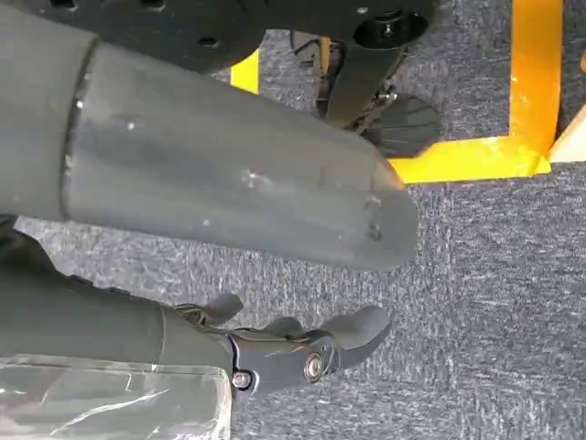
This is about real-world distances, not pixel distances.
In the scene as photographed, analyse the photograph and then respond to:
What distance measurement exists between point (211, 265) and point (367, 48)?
56.0 cm

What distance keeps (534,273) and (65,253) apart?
0.940m

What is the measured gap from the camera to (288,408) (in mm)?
687

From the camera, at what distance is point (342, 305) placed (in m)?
0.662

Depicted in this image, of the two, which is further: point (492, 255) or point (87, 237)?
point (87, 237)

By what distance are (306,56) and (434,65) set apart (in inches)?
8.62

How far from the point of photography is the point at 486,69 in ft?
1.930

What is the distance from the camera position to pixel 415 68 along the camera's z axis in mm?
627

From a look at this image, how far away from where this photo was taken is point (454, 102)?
603mm

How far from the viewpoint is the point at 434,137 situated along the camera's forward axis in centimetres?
60.3

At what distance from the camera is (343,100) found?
41.5cm

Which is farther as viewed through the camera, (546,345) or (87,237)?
(87,237)

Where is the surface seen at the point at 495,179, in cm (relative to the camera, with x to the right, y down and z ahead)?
(29.3, -5.9, 57.8)

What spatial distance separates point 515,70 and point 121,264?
80.5 cm

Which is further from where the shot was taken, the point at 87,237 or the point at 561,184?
the point at 87,237

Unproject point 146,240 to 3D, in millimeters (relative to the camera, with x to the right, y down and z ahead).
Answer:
(-309, 43, 825)

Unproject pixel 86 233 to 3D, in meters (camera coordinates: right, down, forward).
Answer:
(-0.470, 0.030, 0.887)

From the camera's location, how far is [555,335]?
54.2cm

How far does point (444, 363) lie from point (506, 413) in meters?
0.102

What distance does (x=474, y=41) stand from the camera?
59.5 cm

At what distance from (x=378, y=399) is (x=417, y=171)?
1.199 feet
